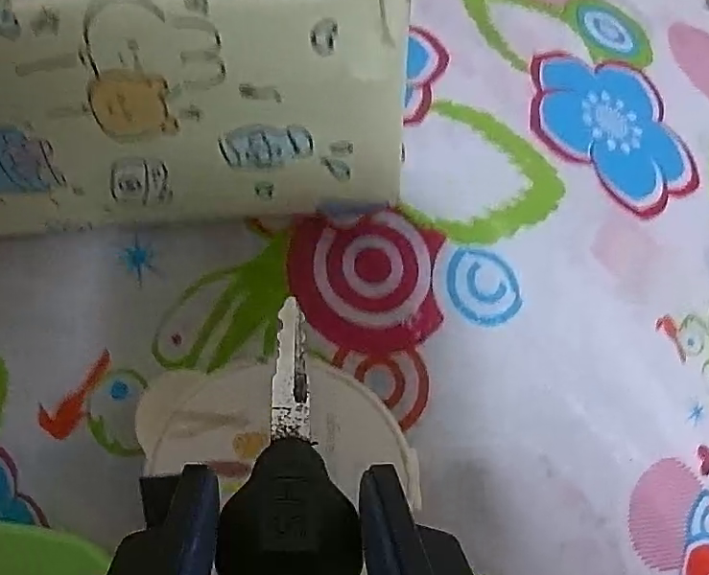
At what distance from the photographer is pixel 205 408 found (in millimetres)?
159

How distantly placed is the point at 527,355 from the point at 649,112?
5.56 inches

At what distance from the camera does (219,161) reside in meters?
0.155

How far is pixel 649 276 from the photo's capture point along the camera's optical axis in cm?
20.3

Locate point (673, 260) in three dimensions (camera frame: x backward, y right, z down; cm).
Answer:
(-20.7, 12.5, -1.3)

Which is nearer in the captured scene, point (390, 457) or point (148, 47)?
point (148, 47)

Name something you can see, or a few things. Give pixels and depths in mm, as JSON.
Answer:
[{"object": "cream round coaster", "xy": [359, 417], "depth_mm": 163}, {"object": "car key", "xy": [286, 523], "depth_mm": 107}]

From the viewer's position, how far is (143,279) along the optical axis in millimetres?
182

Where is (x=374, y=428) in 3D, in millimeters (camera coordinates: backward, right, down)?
(-162, 6, 39)

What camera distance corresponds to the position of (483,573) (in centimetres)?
15.6

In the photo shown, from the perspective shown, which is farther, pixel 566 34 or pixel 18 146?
pixel 566 34

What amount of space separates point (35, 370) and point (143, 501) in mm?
56

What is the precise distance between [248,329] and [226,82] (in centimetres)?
8.0

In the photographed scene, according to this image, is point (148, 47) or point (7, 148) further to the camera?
point (7, 148)

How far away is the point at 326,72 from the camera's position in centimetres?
12.8

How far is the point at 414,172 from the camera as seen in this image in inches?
8.22

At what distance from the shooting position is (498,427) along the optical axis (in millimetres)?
175

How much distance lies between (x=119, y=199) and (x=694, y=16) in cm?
32.8
